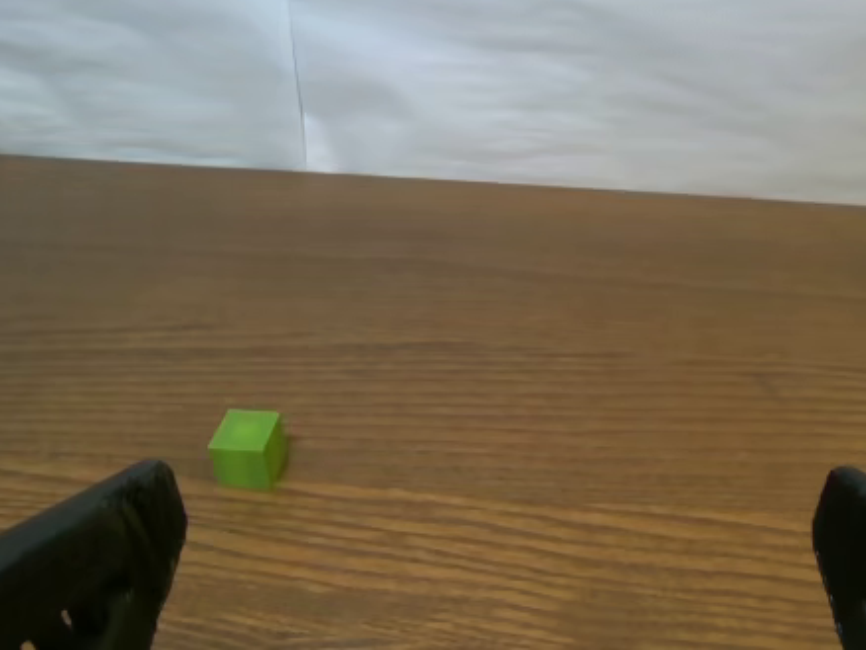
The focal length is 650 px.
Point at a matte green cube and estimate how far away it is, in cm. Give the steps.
Position in the image: (250, 443)
Edge pixels: (208, 447), (285, 451)
Apparent size = sqrt((285 - 208)^2 + (451 - 447)^2) = 77 px
Physical size ≈ 3.6 cm
Distance from the camera = focal length * physical size / apparent size = 650 * 3.6 / 77 = 30.4 cm
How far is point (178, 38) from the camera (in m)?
0.59
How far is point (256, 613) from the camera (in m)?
0.26
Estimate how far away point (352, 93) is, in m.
0.61
